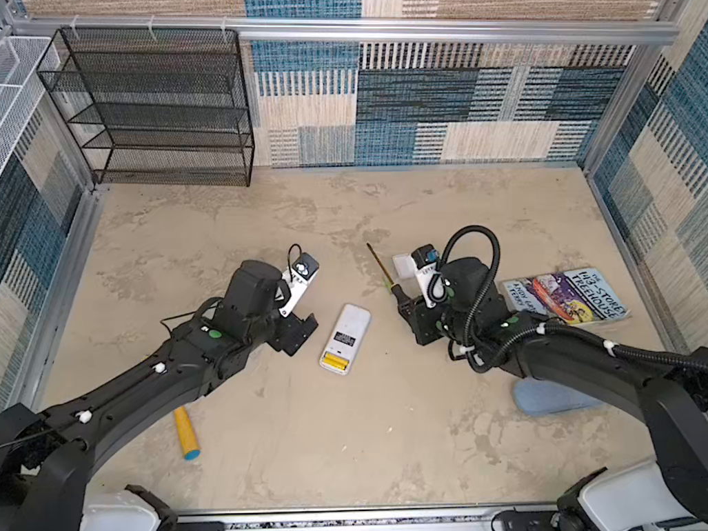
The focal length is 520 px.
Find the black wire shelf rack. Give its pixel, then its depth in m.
(142, 106), 1.130 m
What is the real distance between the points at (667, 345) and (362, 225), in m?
0.632
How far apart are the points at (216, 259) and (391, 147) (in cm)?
48.9
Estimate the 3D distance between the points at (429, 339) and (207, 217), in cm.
56.8
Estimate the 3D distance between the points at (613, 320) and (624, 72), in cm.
51.7
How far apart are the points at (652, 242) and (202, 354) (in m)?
0.936
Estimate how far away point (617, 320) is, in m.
0.945
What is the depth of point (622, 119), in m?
1.143
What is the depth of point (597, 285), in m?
1.004
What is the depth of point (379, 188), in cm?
120.4
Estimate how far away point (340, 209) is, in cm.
116.5
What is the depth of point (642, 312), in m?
1.005
